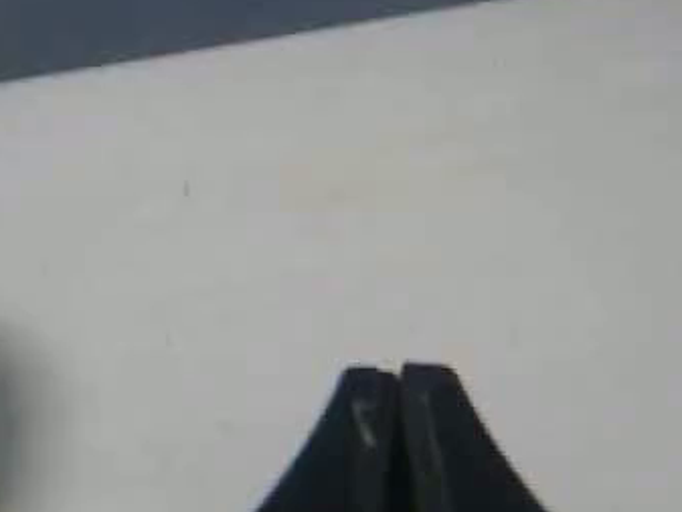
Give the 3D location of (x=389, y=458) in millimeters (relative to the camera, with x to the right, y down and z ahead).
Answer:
(5, 19, 95)

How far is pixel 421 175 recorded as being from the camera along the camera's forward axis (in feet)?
1.63

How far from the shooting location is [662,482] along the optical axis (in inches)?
13.01

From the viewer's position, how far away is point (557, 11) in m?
0.63

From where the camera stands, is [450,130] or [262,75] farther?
[262,75]

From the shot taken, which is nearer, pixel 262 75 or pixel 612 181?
pixel 612 181

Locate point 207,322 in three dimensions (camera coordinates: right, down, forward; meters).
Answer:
(-0.056, 0.028, 0.432)

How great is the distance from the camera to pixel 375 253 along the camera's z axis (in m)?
0.45

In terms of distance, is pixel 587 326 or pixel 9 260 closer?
pixel 587 326

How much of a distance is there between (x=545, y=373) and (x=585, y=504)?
0.199 feet

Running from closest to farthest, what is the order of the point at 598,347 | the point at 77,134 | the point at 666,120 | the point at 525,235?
the point at 598,347 < the point at 525,235 < the point at 666,120 < the point at 77,134

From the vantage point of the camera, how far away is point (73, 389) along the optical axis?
16.21 inches

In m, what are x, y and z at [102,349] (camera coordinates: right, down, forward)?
(-0.099, 0.038, 0.428)

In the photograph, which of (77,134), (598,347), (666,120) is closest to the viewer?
(598,347)

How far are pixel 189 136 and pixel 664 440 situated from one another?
0.32 metres

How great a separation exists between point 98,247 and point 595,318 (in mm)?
238

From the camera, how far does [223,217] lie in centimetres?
49.2

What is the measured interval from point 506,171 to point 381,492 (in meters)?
0.41

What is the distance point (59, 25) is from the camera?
760mm

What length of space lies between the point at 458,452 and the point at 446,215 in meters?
0.38

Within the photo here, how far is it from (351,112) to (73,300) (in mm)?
188

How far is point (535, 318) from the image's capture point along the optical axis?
0.40 meters

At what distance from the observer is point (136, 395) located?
40.3 centimetres
